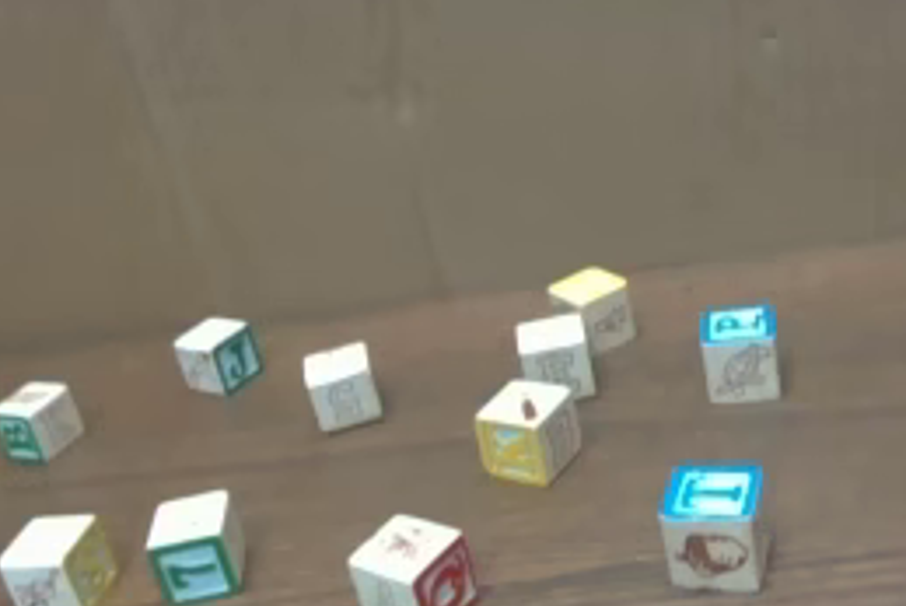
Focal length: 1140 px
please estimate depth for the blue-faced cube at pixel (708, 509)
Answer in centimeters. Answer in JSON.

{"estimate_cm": 37.4}

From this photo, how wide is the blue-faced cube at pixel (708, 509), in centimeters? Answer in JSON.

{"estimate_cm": 3.4}

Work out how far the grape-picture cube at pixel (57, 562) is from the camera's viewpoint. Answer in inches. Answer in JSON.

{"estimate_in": 17.5}

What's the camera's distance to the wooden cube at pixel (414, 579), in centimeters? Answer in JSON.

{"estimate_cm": 38.1}

